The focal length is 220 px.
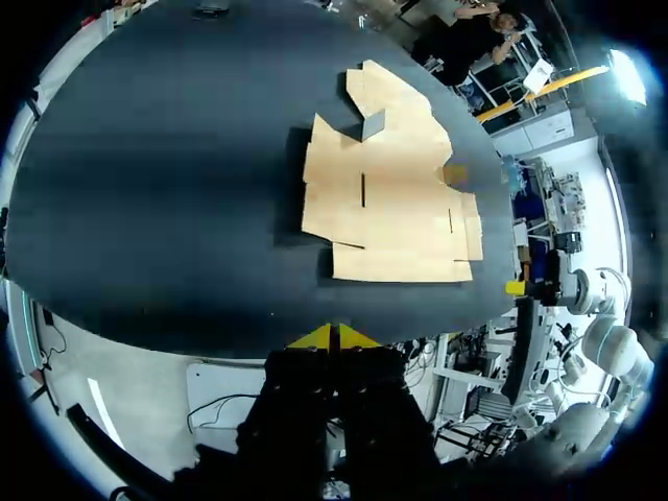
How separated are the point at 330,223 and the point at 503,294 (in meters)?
0.57

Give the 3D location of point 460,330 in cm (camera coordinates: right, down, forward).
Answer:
(22.8, 15.6, 33.4)

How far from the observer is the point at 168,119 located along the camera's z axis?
5.75 inches

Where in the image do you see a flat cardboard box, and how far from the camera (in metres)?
[391,204], 0.271 metres

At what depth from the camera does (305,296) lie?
20.0 centimetres

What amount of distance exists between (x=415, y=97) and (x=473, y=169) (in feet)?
0.76

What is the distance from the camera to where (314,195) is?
21.3 centimetres

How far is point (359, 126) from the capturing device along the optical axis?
0.876 feet

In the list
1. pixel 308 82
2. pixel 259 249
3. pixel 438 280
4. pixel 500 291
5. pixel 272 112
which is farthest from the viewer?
pixel 500 291

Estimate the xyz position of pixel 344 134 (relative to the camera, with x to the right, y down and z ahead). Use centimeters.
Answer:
(1.1, -13.9, 25.2)

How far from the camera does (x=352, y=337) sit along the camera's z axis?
93mm

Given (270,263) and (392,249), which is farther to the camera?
(392,249)

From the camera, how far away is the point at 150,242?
13.5cm

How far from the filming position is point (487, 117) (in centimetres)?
84.1

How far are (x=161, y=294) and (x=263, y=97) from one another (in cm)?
22.8

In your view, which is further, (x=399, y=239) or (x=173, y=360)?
(x=173, y=360)

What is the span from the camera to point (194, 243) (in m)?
0.16

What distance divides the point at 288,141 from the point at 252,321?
0.18 meters

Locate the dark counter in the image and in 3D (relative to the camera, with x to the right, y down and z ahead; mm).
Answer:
(158, 188), at (-155, -49, 141)
